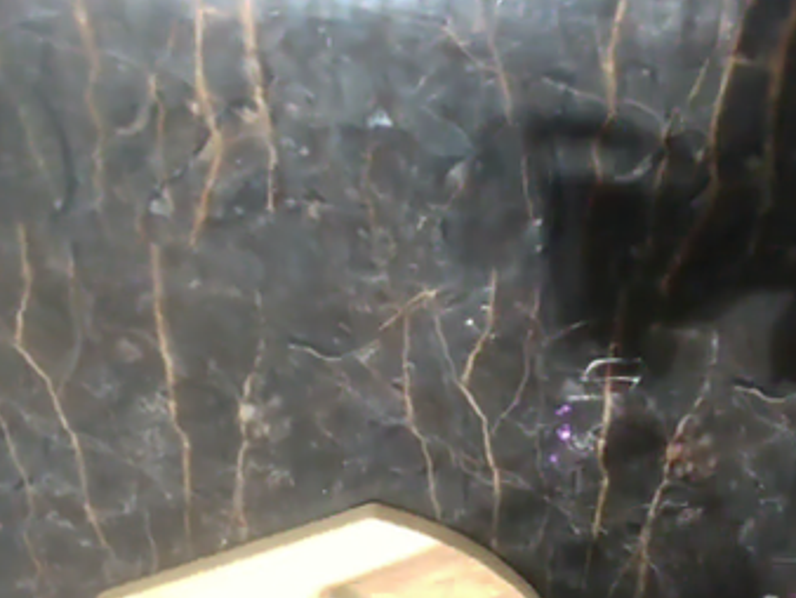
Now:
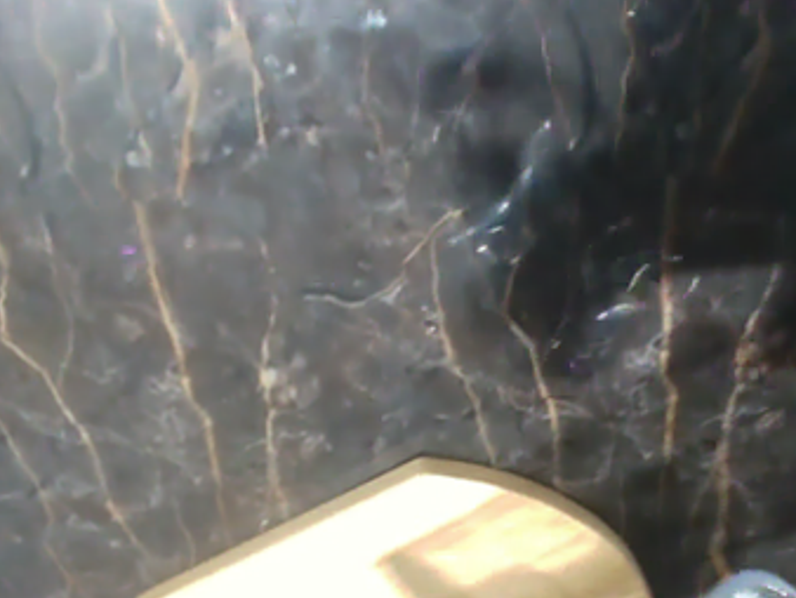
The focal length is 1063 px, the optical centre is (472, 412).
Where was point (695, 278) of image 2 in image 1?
[635, 380]
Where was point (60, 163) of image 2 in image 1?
[90, 200]
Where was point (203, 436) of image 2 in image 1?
[180, 456]
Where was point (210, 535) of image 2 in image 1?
[173, 547]
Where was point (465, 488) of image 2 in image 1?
[409, 537]
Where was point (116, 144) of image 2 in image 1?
[143, 192]
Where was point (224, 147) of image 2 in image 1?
[237, 207]
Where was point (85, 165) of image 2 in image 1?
[113, 206]
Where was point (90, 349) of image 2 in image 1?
[92, 365]
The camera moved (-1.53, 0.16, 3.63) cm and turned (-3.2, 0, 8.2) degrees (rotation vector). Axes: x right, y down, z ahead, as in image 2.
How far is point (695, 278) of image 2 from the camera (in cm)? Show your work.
Same point in image 1: (635, 380)
Lens distortion: small
Corrected for the turn = (635, 380) rotated by (3.2, 0, -8.2) degrees = (625, 298)
Parallax in x = 625 - 695 = -70 px
Pixels from centre = 625 - 472 = 153 px
Depth = (focal length * move right - pixels from centre * move ahead) / parallax = (1063 * (-1.53) - 153 * 3.63) / (-70) = (-1626.39 - 555.39) / (-70) = -2181.78 / (-70) = 31.2 cm
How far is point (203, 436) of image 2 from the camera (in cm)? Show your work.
Same point in image 1: (180, 456)
Lens distortion: small
Corrected for the turn = (180, 456) rotated by (3.2, 0, -8.2) degrees = (186, 438)
Parallax in x = 186 - 203 = -17 px
Pixels from centre = 186 - 472 = -286 px
Depth = (focal length * move right - pixels from centre * move ahead) / parallax = (1063 * (-1.53) - (-286) * 3.63) / (-17) = (-1626.39 - (-1038.18)) / (-17) = -588.21 / (-17) = 34.6 cm
